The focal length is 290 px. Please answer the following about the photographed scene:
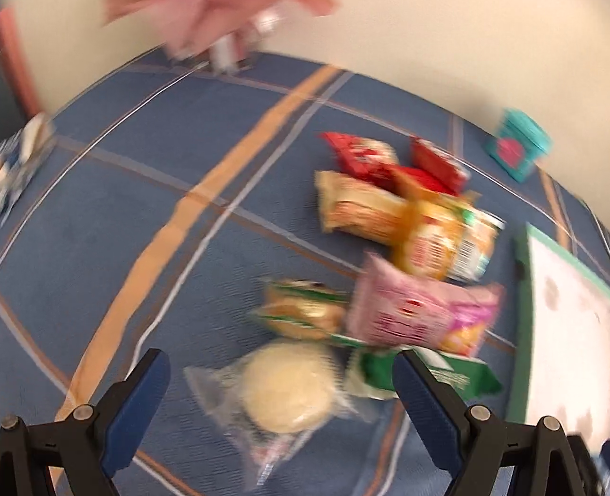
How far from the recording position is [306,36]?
42.8cm

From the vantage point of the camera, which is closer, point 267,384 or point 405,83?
point 267,384

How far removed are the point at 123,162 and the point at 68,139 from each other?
0.148 meters

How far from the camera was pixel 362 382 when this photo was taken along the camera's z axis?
0.565 ft

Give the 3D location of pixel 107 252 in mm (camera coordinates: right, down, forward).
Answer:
(-169, 1, 209)

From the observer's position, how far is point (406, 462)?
15.3 cm

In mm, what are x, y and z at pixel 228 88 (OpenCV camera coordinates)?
(-106, -238, 372)

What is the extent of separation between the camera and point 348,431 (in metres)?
0.163

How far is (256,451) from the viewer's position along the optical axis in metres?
0.124

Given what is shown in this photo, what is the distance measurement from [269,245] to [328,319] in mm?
95

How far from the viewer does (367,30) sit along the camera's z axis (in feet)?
1.257

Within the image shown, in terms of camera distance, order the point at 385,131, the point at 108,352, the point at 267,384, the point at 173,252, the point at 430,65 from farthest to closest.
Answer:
the point at 430,65
the point at 385,131
the point at 173,252
the point at 108,352
the point at 267,384

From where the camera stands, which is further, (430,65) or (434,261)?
(430,65)

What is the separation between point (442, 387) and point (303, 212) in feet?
0.653

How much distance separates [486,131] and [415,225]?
15.70 inches

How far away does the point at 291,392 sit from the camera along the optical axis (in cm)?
14.2

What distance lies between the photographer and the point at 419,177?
0.278 meters

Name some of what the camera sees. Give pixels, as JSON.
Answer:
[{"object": "clear-wrapped pale round bun", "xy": [290, 384]}]
